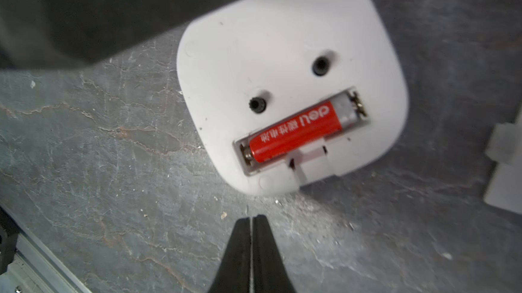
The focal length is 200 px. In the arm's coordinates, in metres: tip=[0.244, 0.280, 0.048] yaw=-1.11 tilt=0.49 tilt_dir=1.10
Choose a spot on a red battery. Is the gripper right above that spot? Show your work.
Red battery: pixel (295, 131)
Going straight down, the gripper lands at: (271, 195)
Error right in the picture ≈ 0.018 m
Error up in the picture ≈ 0.046 m
Picture right, in the arm's axes = (cos(yaw), sin(yaw)) = (cos(-1.11), sin(-1.11)) = (0.445, -0.896)
Picture up, in the arm's axes = (-sin(yaw), cos(yaw)) = (0.896, 0.445)
Move = error right × picture right + error up × picture up = 0.018 × (0.445, -0.896) + 0.046 × (0.896, 0.445) = (0.049, 0.004) m
Goal = tip + move = (0.244, 0.280) + (0.049, 0.004) = (0.293, 0.284) m
Distance to move = √(0.049² + 0.004²) = 0.049 m
Lined up (within 0.02 m)? 0.049 ≥ 0.02, so no
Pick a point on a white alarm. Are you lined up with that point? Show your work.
White alarm: pixel (279, 70)
Going straight down, the gripper lands at: (271, 195)
Error right in the picture ≈ 0.010 m
Error up in the picture ≈ 0.071 m
Picture right, in the arm's axes = (cos(yaw), sin(yaw)) = (cos(-1.11), sin(-1.11)) = (0.445, -0.896)
Picture up, in the arm's axes = (-sin(yaw), cos(yaw)) = (0.896, 0.445)
Move = error right × picture right + error up × picture up = 0.010 × (0.445, -0.896) + 0.071 × (0.896, 0.445) = (0.068, 0.023) m
Goal = tip + move = (0.244, 0.280) + (0.068, 0.023) = (0.312, 0.303) m
Distance to move = √(0.068² + 0.023²) = 0.072 m
Lined up (within 0.02 m)? 0.072 ≥ 0.02, so no
